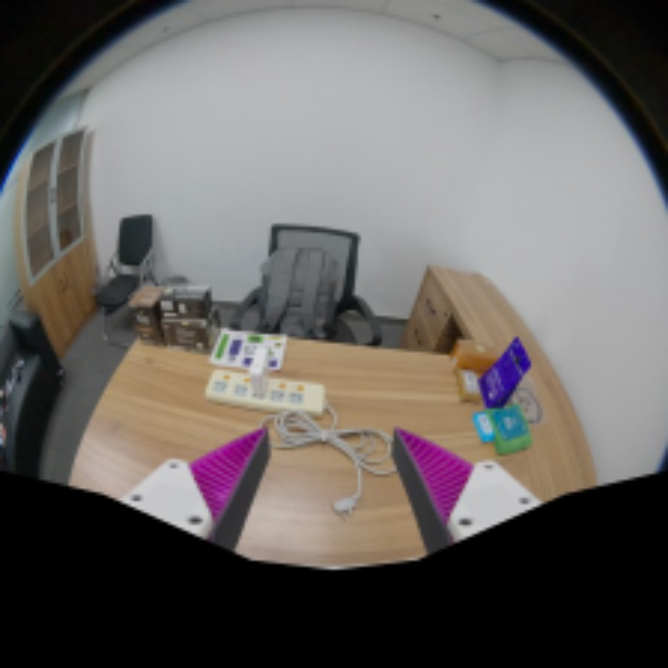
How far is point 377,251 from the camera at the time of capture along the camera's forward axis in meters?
1.69

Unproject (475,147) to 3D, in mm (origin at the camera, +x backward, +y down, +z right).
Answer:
(-1169, -1210, 922)

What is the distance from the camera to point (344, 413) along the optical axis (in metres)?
0.57

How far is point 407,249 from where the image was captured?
1678mm

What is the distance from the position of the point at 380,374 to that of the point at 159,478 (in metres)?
0.64

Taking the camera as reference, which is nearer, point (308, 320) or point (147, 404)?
point (147, 404)

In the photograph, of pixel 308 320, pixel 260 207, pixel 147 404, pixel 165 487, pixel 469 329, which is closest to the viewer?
pixel 165 487

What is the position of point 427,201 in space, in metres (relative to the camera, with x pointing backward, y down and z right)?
(-1.455, -0.851, 0.604)

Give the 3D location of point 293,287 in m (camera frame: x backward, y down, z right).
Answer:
(-1.051, -0.185, -0.167)

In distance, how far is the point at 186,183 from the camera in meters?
1.26

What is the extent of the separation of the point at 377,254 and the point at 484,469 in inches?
68.12

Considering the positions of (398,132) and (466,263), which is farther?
(466,263)

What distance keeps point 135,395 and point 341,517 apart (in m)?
0.54

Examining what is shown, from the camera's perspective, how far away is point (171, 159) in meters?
1.12

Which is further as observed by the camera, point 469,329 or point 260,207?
point 260,207

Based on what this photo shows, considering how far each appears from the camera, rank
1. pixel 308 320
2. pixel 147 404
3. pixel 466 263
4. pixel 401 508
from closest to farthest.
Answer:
1. pixel 401 508
2. pixel 147 404
3. pixel 308 320
4. pixel 466 263

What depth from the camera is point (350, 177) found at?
1.36 m

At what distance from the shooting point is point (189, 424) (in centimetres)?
47.0

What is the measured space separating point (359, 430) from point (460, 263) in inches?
64.87

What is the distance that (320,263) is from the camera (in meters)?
1.05

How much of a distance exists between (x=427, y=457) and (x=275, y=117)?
165.2 cm

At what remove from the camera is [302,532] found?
13.87 inches

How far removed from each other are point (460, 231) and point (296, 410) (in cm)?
168.4
